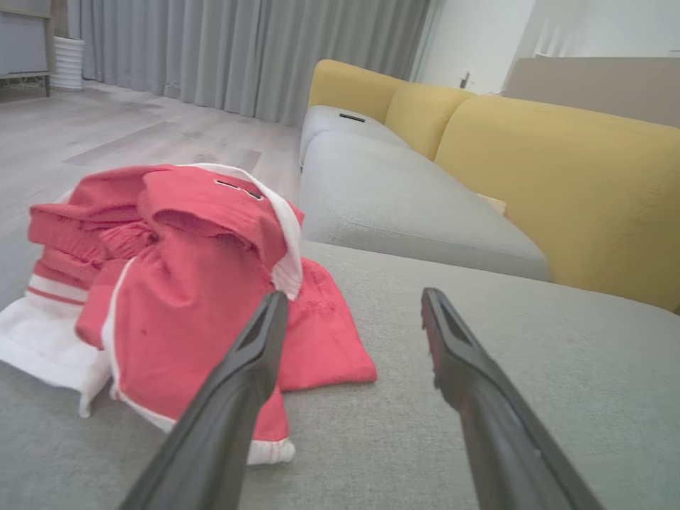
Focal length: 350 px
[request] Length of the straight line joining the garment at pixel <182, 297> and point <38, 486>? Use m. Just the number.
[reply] 0.116
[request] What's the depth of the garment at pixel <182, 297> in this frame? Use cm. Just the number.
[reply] 18.1
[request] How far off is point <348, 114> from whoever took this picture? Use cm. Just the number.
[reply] 211.7
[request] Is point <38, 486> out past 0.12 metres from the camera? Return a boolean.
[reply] true
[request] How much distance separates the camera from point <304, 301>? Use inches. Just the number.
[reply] 12.6
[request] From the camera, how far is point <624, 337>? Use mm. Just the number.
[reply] 413
